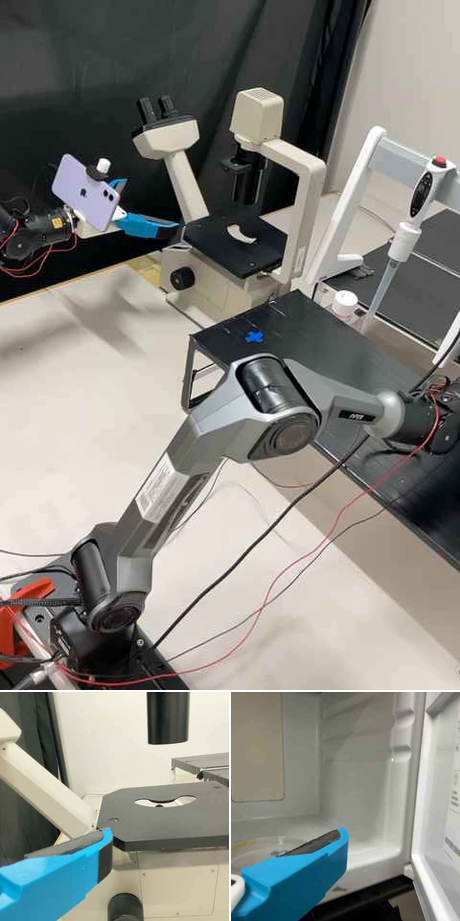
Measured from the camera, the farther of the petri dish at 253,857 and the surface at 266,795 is the surface at 266,795.
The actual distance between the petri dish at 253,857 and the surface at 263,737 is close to 25.0 centimetres.
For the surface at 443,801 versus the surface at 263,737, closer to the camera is the surface at 443,801.
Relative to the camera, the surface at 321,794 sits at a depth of 47.5 centimetres.
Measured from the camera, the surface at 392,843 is 30.6 centimetres away.
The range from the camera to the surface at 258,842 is 28.2 centimetres.
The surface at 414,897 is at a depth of 30.8 centimetres.
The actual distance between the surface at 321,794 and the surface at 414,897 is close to 27.5 centimetres.
